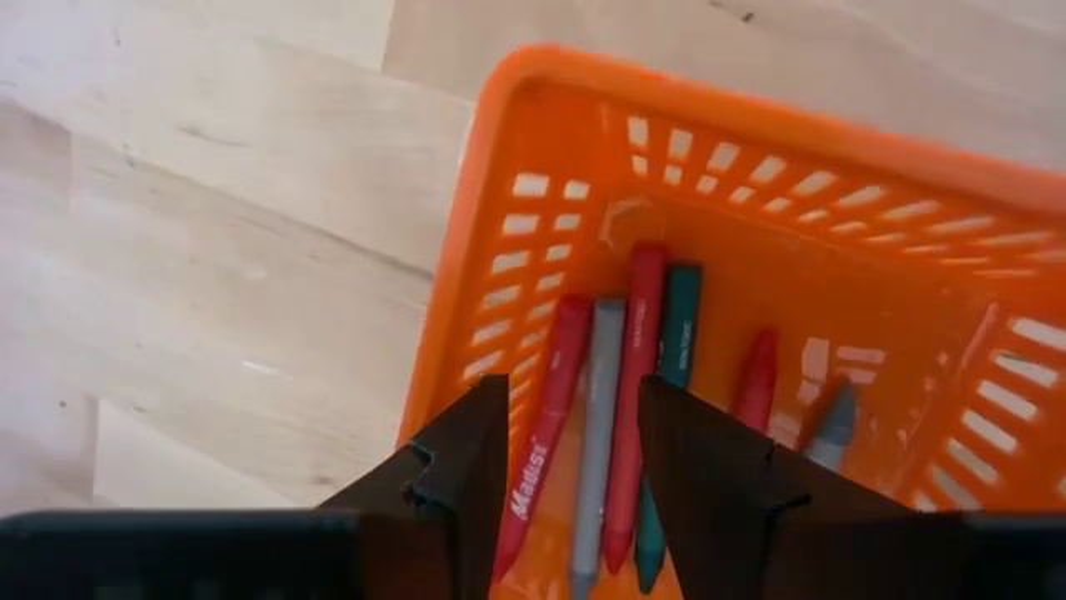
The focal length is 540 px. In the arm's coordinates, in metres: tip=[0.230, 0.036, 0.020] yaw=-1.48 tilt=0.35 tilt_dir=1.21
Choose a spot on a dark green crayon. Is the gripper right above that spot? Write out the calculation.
Dark green crayon: pixel (687, 274)
Where the gripper would land: (606, 359)
Gap right in the image ≈ 0.018 m
Gap up in the image ≈ 0.022 m
Image right, in the arm's axes = (cos(yaw), sin(yaw)) = (cos(-1.48), sin(-1.48)) = (0.091, -0.996)
Image up, in the arm's axes = (-sin(yaw), cos(yaw)) = (0.996, 0.091)
Move = gap right × image right + gap up × image up = 0.018 × (0.091, -0.996) + 0.022 × (0.996, 0.091) = (0.024, -0.016) m
New position = tip + move = (0.230, 0.036) + (0.024, -0.016) = (0.254, 0.020) m
Length of the move = √(0.024² + (-0.016)²) = 0.029 m
Lined up (within 0.02 m)? 0.029 ≥ 0.02, so no
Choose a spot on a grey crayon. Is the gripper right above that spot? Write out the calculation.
Grey crayon: pixel (608, 317)
Where the gripper would land: (606, 359)
Gap right in the image ≈ 0.000 m
Gap up in the image ≈ 0.011 m
Image right, in the arm's axes = (cos(yaw), sin(yaw)) = (cos(-1.48), sin(-1.48)) = (0.091, -0.996)
Image up, in the arm's axes = (-sin(yaw), cos(yaw)) = (0.996, 0.091)
Move = gap right × image right + gap up × image up = 0.000 × (0.091, -0.996) + 0.011 × (0.996, 0.091) = (0.011, 0.001) m
New position = tip + move = (0.230, 0.036) + (0.011, 0.001) = (0.241, 0.037) m
Length of the move = √(0.011² + 0.001²) = 0.011 m
Lined up (within 0.02 m)? 0.011 < 0.02, so yes
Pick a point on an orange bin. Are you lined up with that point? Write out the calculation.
Orange bin: pixel (875, 240)
Where the gripper would land: (606, 359)
Gap right in the image ≈ 0.056 m
Gap up in the image ≈ 0.031 m
Image right, in the arm's axes = (cos(yaw), sin(yaw)) = (cos(-1.48), sin(-1.48)) = (0.091, -0.996)
Image up, in the arm's axes = (-sin(yaw), cos(yaw)) = (0.996, 0.091)
Move = gap right × image right + gap up × image up = 0.056 × (0.091, -0.996) + 0.031 × (0.996, 0.091) = (0.036, -0.053) m
New position = tip + move = (0.230, 0.036) + (0.036, -0.053) = (0.266, -0.017) m
Length of the move = √(0.036² + (-0.053)²) = 0.064 m
Lined up (within 0.02 m)? 0.064 ≥ 0.02, so no
